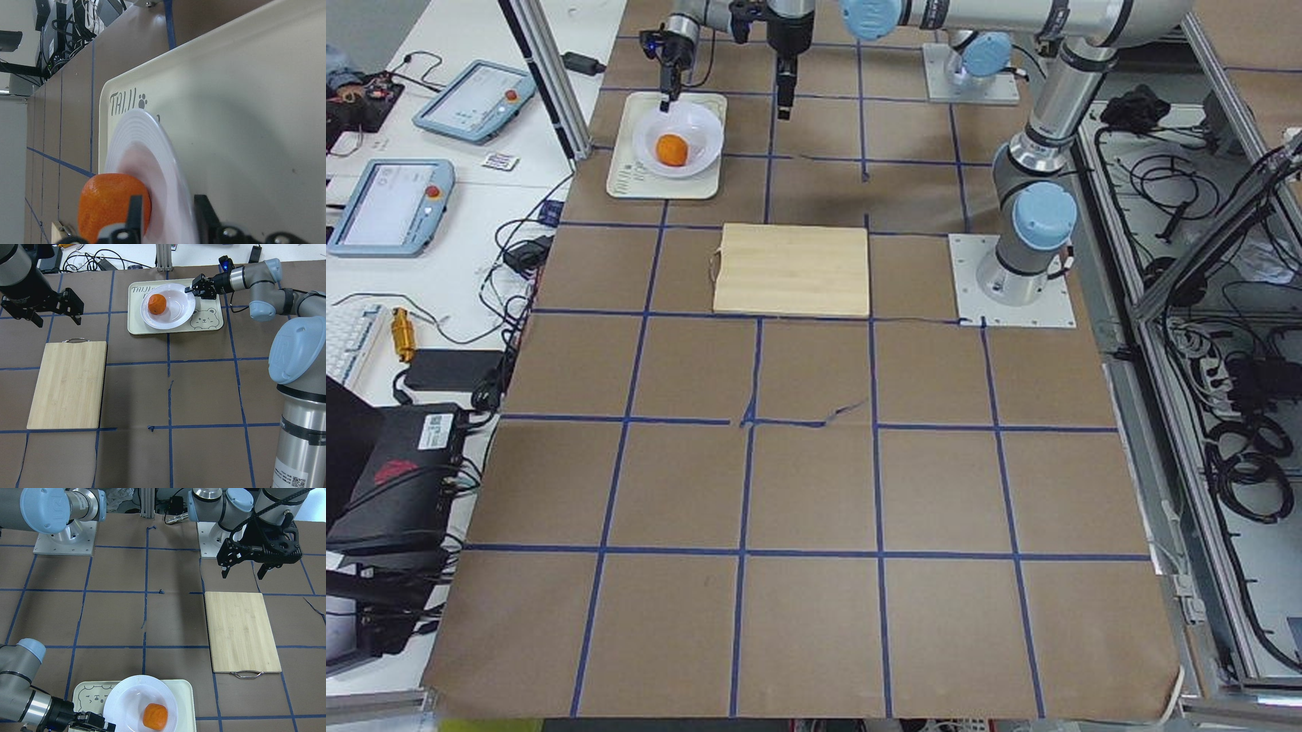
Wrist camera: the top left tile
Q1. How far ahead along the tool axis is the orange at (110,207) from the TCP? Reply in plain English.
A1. Along the tool axis, the orange at (110,207) sits beyond the tool tip by 4.4cm.

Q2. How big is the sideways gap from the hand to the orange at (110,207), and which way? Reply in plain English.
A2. Taken left-right from the claw, the orange at (110,207) is located 4.1cm to the left.

